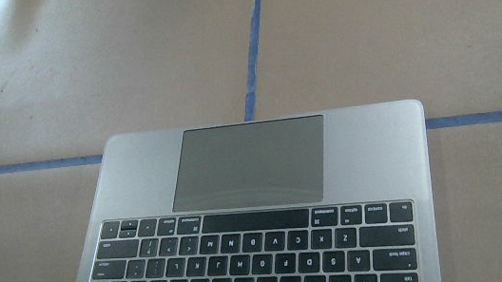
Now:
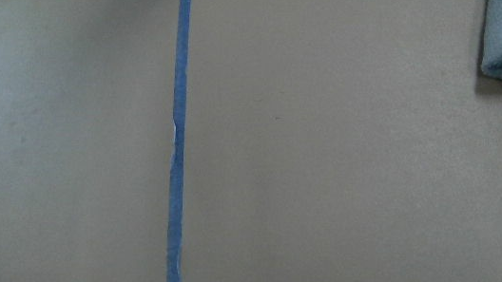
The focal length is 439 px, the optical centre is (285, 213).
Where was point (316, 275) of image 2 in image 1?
[344, 69]
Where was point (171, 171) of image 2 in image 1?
[252, 18]
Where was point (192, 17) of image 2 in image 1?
out of view
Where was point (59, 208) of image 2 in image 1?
[177, 44]
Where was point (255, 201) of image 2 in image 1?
[307, 31]
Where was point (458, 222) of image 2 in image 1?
[440, 34]
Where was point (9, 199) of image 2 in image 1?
[143, 42]
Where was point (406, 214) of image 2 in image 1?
[406, 32]
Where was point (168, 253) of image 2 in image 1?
[249, 63]
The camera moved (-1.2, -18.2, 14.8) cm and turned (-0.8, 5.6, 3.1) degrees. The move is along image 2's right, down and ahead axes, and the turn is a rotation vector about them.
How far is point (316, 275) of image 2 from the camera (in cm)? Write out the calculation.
Same point in image 1: (344, 69)
Lens distortion: small
With the camera's turn undone = (344, 69) rotated by (0.8, -5.6, -3.1) degrees = (293, 61)
Disparity in y = 61 − 275 = -214 px
Pixels from centre = 61 − 213 = -152 px
Depth = (focal length × move down − pixels from centre × move ahead) ÷ disparity = (439 × (-18.2) − (-152) × 14.8) ÷ (-214) = (-7989.8 − (-2249.6)) ÷ (-214) = -5740.2 ÷ (-214) = 26.8 cm
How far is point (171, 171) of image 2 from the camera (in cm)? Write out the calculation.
Same point in image 1: (252, 18)
Lens distortion: small
With the camera's turn undone = (252, 18) rotated by (0.8, -5.6, -3.1) degrees = (197, 11)
Disparity in y = 11 − 171 = -160 px
Pixels from centre = 11 − 213 = -202 px
Depth = (focal length × move down − pixels from centre × move ahead) ÷ disparity = (439 × (-18.2) − (-202) × 14.8) ÷ (-160) = (-7989.8 − (-2989.6)) ÷ (-160) = -5000.2 ÷ (-160) = 31.3 cm
